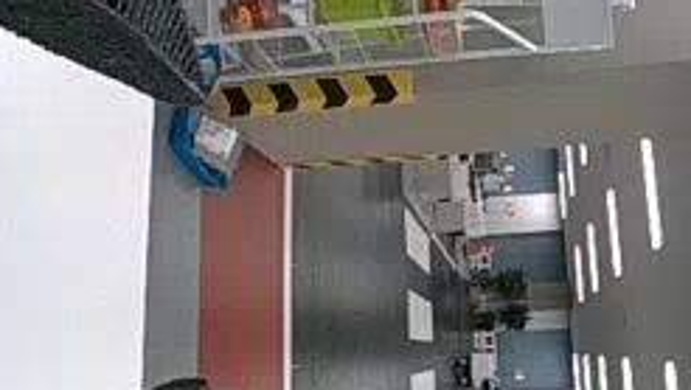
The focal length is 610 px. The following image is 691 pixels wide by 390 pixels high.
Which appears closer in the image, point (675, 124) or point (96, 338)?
point (96, 338)

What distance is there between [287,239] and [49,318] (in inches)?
116.04

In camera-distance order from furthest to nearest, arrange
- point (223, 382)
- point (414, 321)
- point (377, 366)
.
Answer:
point (414, 321) > point (377, 366) > point (223, 382)

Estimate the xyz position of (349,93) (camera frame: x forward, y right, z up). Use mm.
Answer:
(2347, 25, 377)

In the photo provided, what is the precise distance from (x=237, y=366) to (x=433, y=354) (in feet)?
19.690

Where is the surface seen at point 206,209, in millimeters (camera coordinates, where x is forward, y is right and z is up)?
(2519, -535, -60)

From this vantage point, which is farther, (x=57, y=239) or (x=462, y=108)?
(x=462, y=108)

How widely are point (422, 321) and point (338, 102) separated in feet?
18.636

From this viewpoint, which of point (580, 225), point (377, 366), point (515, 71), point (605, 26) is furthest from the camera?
point (580, 225)

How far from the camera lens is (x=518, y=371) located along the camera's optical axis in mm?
11158

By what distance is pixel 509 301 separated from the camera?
1147.3 centimetres

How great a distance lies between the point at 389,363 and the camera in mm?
5480

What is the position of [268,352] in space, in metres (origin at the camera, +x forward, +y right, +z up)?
(2.989, -0.364, -0.762)

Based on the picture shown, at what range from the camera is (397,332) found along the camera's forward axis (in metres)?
5.977

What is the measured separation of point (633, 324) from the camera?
731.7cm

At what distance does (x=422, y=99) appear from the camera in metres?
2.367

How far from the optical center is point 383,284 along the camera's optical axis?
220.62 inches

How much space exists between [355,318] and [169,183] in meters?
2.613

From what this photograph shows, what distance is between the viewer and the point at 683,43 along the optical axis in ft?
6.622

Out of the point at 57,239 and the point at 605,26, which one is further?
the point at 605,26

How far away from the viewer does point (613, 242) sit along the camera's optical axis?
8319 mm

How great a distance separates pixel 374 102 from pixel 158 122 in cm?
75.6

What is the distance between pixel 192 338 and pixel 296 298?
1153 millimetres
